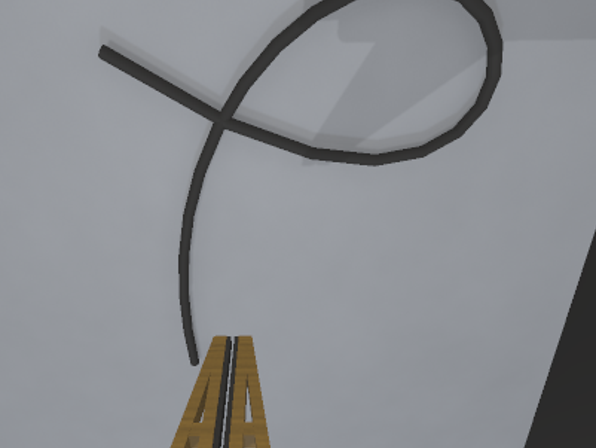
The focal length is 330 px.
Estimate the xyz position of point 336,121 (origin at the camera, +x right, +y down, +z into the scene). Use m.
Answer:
(0.016, -0.044, 0.147)

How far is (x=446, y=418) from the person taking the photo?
9.79 inches

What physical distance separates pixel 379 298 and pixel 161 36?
16.6 centimetres

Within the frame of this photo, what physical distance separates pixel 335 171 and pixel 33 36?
0.433 feet

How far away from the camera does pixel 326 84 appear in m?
0.140

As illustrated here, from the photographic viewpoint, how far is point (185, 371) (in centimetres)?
20.1

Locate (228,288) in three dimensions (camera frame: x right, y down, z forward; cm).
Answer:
(-3.9, 3.6, 17.8)

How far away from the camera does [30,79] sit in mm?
125

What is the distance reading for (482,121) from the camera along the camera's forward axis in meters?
0.155

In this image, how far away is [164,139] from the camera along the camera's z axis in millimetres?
141

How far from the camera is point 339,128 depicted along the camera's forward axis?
0.149 metres

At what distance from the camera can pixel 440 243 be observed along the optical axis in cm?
18.1

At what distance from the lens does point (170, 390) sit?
0.207m

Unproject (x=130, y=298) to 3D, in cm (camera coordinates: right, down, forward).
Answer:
(-9.3, 4.1, 17.3)

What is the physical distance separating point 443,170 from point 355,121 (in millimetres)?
50

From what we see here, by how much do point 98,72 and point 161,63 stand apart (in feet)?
0.083
